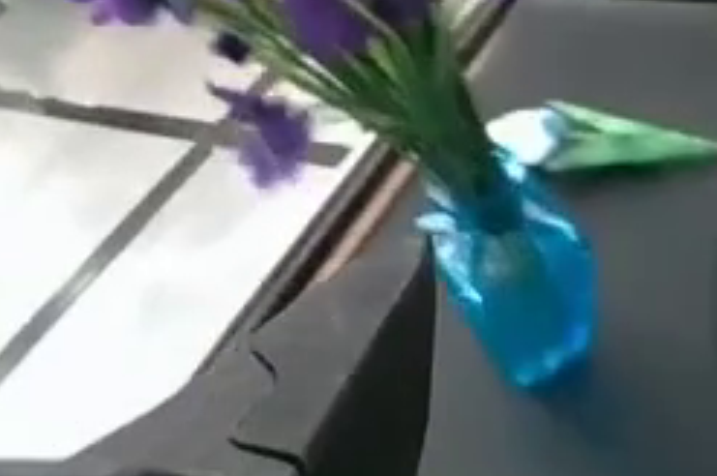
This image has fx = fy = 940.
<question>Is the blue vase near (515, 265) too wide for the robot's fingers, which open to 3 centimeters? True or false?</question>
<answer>True.</answer>
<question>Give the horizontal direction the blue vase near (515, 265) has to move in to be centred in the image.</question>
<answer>Left.</answer>
